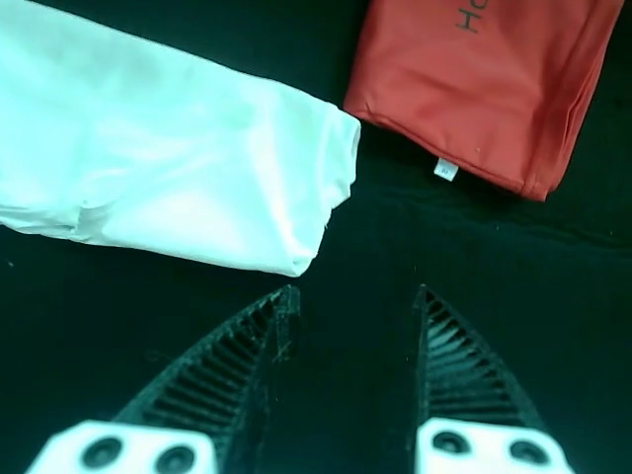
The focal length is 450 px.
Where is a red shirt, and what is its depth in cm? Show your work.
Location: (485, 89)
Endpoints: (361, 28), (589, 103)
Apparent span = √((589 - 361)² + (103 - 28)²) = 240 px
Real span ≈ 16.5 cm
Depth = focal length × real span / apparent span = 450 × 16.5 / 240 = 30.9 cm
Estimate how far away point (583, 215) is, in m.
0.336
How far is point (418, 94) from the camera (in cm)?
29.3
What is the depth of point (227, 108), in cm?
28.7
